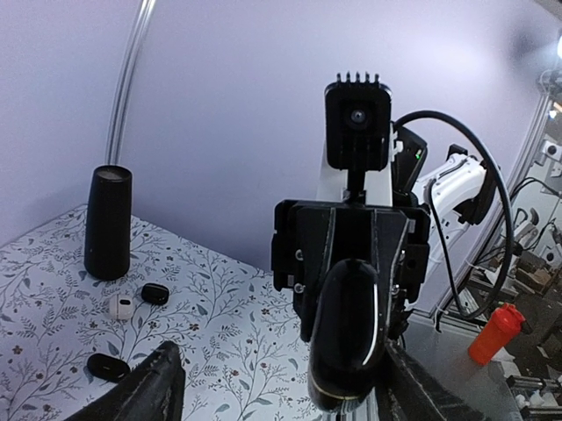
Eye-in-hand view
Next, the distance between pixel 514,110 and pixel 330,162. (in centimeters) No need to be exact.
69 centimeters
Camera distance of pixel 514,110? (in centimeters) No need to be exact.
54 centimeters
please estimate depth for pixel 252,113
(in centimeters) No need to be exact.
67 centimeters
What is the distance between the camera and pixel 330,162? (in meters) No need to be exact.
0.17 meters
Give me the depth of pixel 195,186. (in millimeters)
754 millimeters
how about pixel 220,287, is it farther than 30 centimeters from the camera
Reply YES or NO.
YES
